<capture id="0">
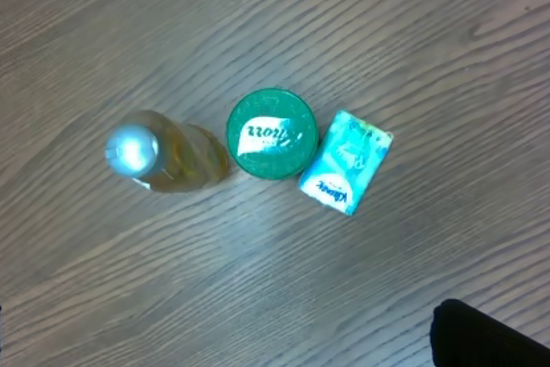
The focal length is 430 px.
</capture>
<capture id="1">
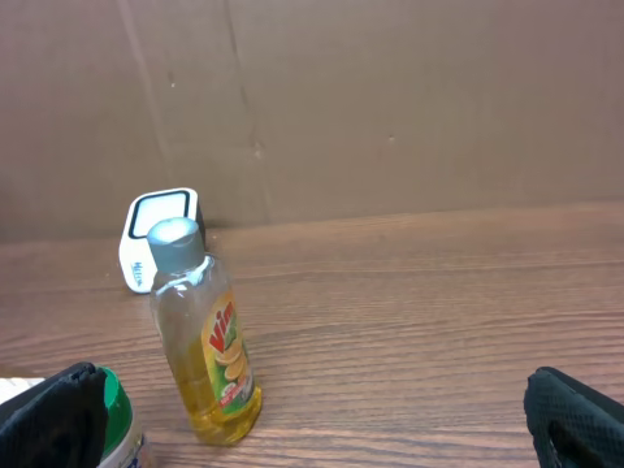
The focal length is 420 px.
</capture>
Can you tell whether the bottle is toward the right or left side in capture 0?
left

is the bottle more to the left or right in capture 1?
left

